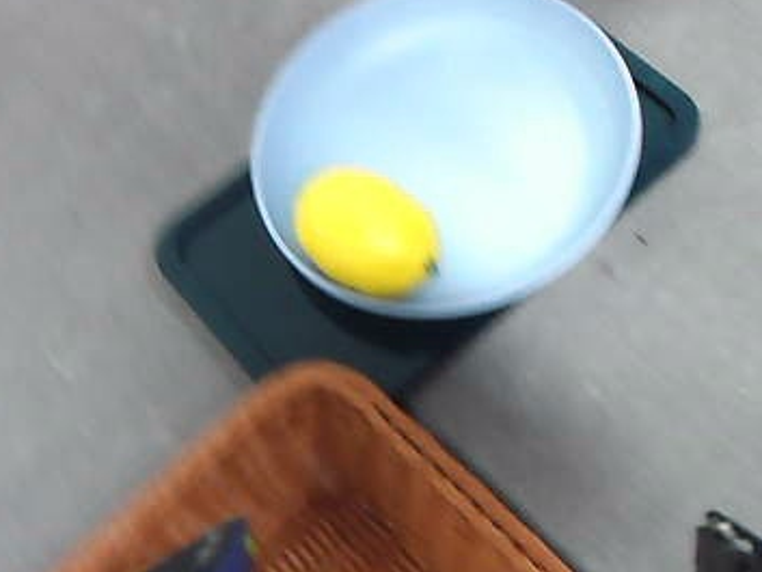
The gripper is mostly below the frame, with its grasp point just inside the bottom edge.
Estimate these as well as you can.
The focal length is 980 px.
Left or right: where is the lemon at (x=363, y=229) relative to the jaws?
Answer:
left
From the wrist camera view, how far is the black tray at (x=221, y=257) from the fingertips?
Answer:
16.7 in
